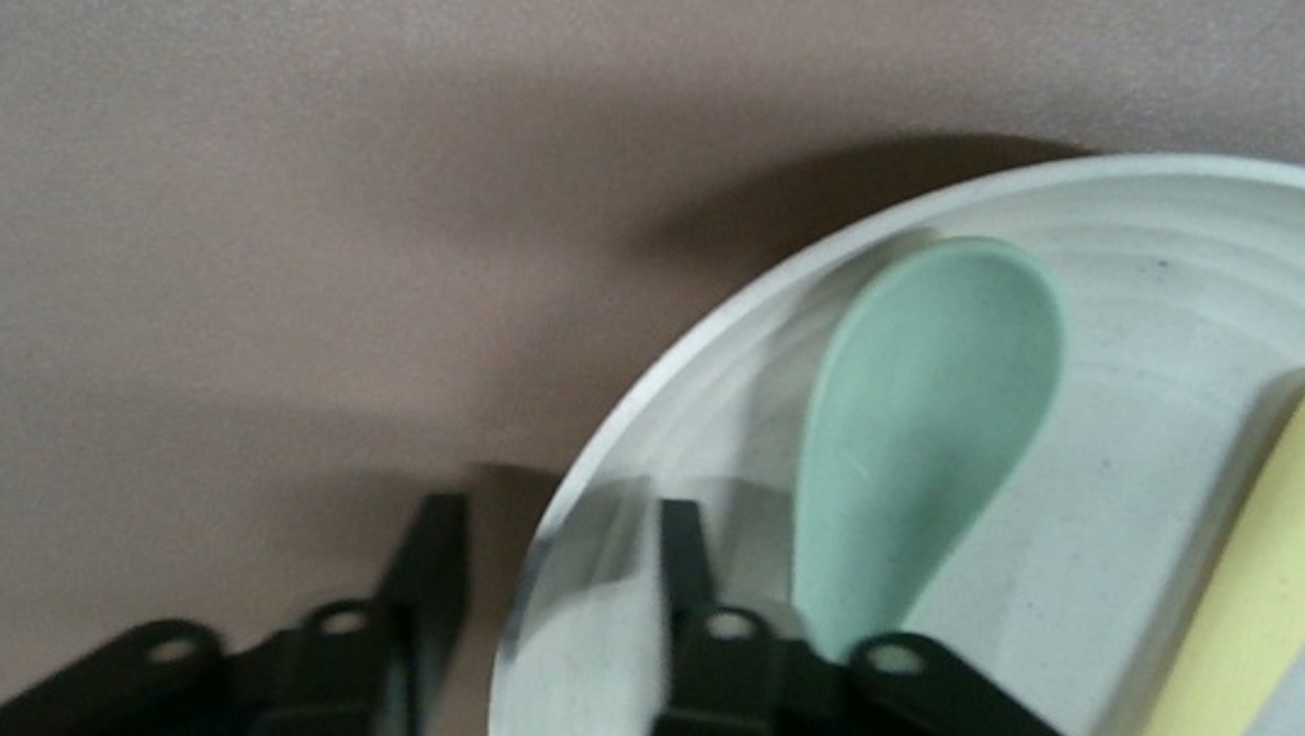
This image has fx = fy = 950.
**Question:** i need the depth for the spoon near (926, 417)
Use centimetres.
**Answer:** roughly 15.6cm

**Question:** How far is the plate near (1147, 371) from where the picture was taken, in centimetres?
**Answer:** roughly 16.4cm

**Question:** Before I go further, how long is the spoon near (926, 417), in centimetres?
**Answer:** roughly 7.0cm

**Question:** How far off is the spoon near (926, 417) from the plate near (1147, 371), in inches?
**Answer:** roughly 1.7in

